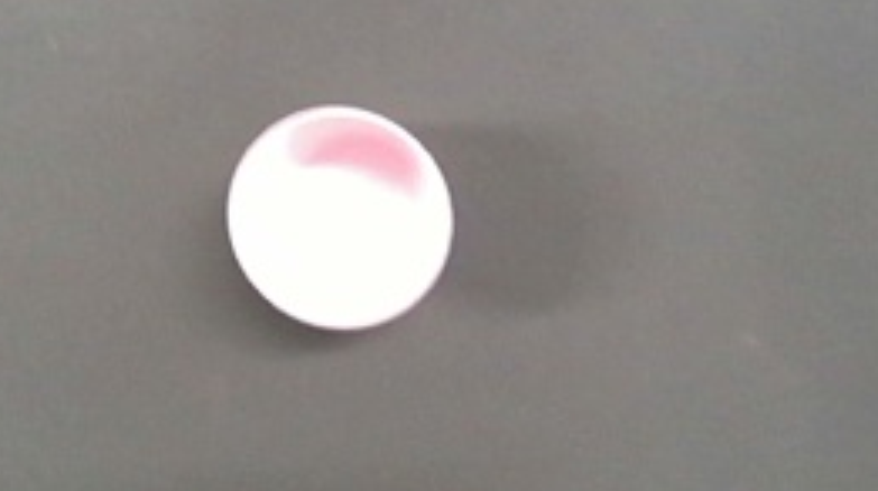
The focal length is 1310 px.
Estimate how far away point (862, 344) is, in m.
0.531
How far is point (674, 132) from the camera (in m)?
0.527
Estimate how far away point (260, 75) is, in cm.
53.7
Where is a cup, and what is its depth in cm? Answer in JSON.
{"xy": [341, 216], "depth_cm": 50.0}
